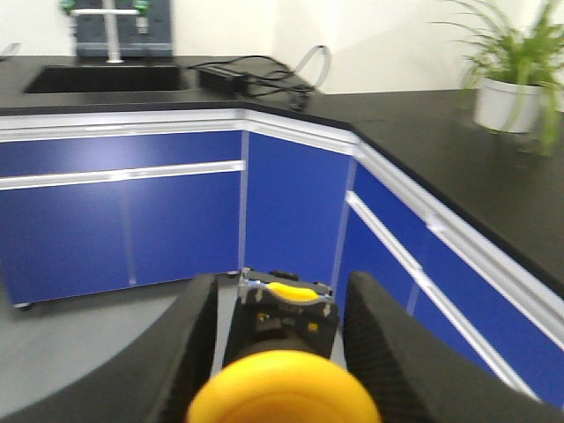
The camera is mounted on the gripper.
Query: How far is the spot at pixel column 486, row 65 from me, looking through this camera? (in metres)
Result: 1.22 metres
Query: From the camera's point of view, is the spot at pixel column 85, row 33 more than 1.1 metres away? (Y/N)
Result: Y
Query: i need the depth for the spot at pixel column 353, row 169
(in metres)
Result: 1.27 metres
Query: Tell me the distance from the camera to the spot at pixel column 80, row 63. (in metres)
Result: 1.64 metres
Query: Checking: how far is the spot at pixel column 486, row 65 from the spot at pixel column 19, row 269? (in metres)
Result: 1.55 metres
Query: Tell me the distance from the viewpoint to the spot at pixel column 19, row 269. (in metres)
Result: 1.42 metres
